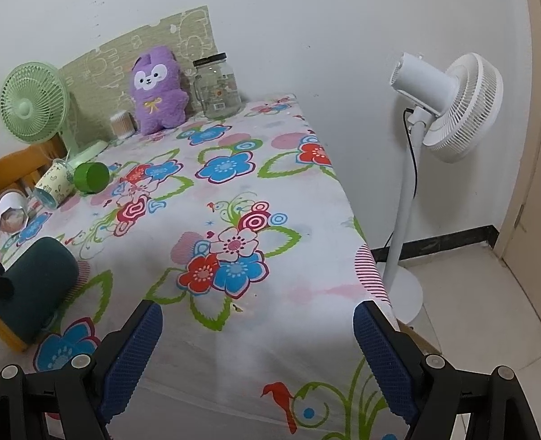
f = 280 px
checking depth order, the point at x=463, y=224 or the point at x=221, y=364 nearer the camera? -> The point at x=221, y=364
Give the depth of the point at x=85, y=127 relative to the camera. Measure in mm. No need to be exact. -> 672 mm
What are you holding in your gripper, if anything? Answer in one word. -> Nothing
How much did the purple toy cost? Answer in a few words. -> Can't tell from the photo
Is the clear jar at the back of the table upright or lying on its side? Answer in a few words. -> It's upright
